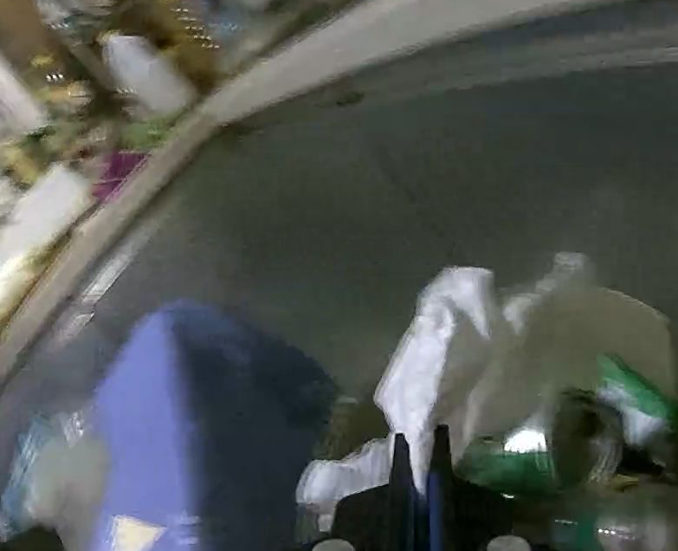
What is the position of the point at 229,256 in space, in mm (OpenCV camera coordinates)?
(-175, -31, 839)

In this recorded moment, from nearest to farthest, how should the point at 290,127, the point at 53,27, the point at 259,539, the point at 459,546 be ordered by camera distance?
the point at 459,546
the point at 259,539
the point at 290,127
the point at 53,27

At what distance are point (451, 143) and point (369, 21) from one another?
5.22 inches

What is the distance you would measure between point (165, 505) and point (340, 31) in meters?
0.38

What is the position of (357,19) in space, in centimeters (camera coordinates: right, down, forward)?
(0.8, -20.3, 38.8)

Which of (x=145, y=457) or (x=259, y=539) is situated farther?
(x=145, y=457)

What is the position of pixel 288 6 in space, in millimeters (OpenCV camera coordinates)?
(-93, -430, 776)

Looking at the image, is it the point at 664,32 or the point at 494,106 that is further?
the point at 494,106

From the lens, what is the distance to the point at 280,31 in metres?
0.79

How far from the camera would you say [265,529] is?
27.6 centimetres

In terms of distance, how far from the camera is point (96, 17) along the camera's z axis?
3.339 ft

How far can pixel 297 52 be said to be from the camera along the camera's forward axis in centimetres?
49.6

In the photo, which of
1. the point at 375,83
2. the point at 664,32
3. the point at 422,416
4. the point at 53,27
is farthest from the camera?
the point at 53,27

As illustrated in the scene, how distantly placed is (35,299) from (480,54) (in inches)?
28.06

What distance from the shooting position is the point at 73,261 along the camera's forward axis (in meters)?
0.75

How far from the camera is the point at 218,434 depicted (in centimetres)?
35.1

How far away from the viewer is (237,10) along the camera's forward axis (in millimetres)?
956

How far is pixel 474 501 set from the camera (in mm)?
89

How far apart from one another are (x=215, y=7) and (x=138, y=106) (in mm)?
283

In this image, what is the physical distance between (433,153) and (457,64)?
122mm

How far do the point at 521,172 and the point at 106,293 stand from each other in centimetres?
65.2

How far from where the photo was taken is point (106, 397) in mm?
507

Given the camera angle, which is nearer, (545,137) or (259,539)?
(259,539)
